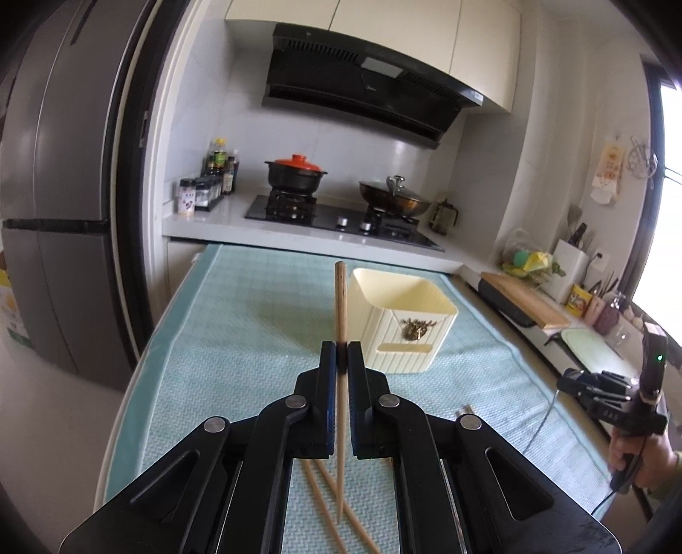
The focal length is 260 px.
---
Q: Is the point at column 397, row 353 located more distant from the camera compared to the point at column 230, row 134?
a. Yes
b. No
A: b. No
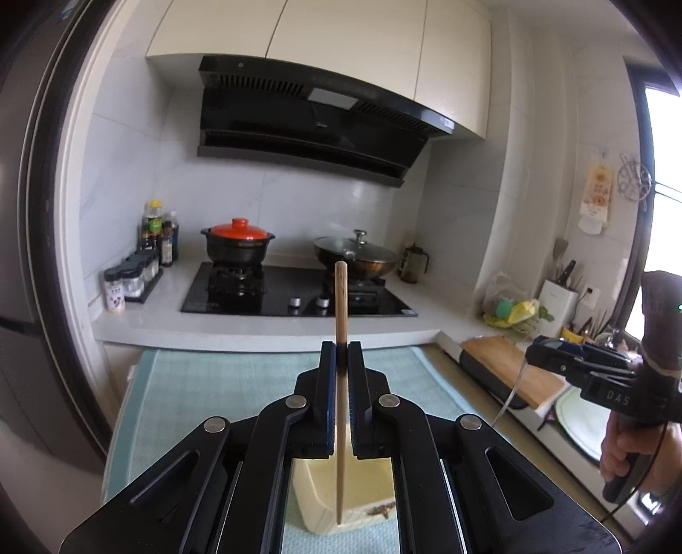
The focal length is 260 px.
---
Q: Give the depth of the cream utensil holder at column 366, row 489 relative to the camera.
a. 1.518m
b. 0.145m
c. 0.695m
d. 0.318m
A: d. 0.318m
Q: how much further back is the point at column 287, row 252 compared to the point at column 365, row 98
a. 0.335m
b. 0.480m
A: b. 0.480m
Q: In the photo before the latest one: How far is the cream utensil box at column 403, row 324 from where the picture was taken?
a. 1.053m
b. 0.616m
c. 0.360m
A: c. 0.360m
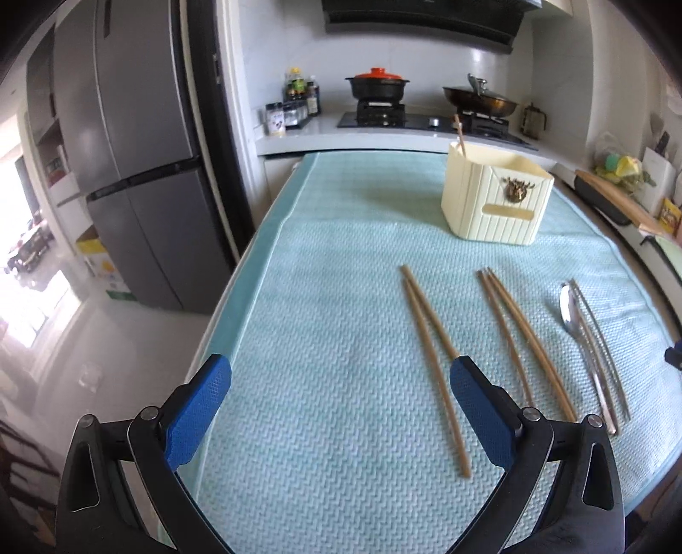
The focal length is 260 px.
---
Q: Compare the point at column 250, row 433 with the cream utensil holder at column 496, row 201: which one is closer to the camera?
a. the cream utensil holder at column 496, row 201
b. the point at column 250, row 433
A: b. the point at column 250, row 433
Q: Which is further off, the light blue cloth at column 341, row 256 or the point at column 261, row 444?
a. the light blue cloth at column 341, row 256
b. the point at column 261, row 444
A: a. the light blue cloth at column 341, row 256
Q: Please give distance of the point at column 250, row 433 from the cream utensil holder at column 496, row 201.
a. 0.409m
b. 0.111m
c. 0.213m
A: a. 0.409m
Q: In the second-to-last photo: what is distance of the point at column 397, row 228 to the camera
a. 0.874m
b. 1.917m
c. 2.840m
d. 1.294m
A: d. 1.294m
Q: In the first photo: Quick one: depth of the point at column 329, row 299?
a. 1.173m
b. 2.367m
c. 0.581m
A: c. 0.581m
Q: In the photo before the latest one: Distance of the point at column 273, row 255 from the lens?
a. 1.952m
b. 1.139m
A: b. 1.139m
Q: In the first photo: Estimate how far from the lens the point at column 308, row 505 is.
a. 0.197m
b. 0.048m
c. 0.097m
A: a. 0.197m
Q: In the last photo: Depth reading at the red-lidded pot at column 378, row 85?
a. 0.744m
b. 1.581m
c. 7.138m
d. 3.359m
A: a. 0.744m
